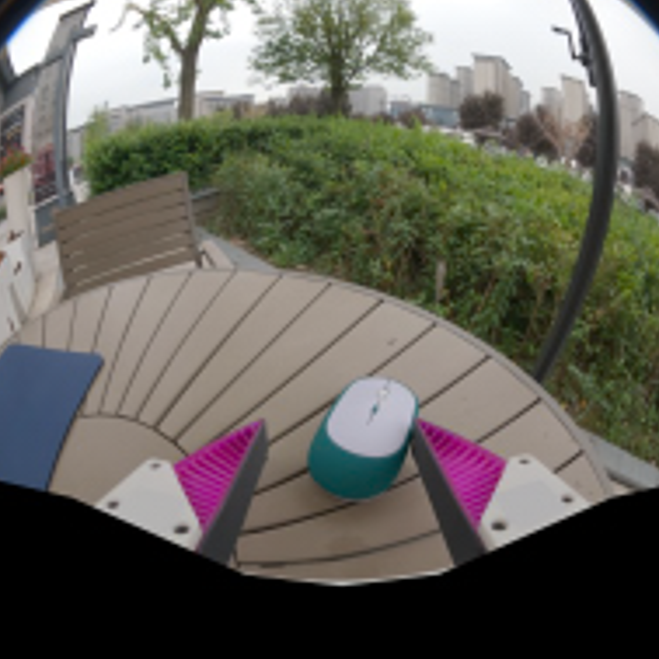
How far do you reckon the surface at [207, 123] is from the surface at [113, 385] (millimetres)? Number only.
3377

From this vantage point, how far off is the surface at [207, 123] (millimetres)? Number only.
2510

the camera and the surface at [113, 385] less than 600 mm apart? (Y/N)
Y

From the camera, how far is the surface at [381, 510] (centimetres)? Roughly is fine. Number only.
16

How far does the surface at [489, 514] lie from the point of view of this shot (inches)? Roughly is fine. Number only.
3

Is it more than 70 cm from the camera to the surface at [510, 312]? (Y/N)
Y

